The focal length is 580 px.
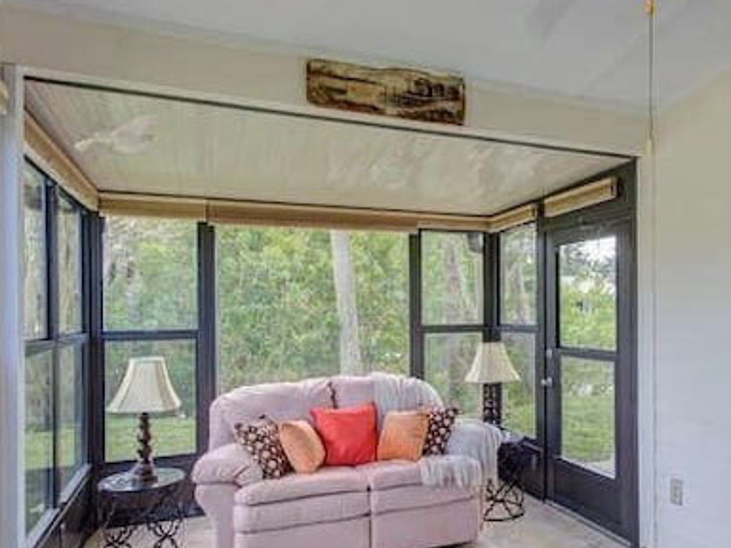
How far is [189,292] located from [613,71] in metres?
3.31

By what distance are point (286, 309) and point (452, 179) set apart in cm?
181

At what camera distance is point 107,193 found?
4365mm

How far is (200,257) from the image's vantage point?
4.61 meters

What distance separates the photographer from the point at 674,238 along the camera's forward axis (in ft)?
10.0

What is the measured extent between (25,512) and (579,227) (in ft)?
11.4

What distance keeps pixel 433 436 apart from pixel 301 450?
83 cm

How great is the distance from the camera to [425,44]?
102 inches

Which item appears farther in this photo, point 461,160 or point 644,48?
point 461,160

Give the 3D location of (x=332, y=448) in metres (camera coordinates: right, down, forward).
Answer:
(-0.19, 1.09, 3.60)

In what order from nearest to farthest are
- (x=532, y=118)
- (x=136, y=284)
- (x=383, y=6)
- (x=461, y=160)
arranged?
(x=383, y=6) → (x=532, y=118) → (x=461, y=160) → (x=136, y=284)

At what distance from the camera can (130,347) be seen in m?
4.44

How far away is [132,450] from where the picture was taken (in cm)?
439

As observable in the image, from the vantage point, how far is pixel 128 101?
2794mm

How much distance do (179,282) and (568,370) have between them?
9.73 feet

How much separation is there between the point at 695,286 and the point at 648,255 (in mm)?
407

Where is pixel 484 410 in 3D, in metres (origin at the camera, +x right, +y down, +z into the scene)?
(1.01, 1.15, 4.73)

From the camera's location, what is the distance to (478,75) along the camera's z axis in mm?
2804

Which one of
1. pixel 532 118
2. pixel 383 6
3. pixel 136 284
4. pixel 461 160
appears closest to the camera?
pixel 383 6

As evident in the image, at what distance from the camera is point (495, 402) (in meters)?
4.74

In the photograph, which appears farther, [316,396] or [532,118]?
[316,396]

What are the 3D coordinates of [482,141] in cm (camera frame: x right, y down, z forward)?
(64, -70, 310)

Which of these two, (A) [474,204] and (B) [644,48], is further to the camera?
(A) [474,204]
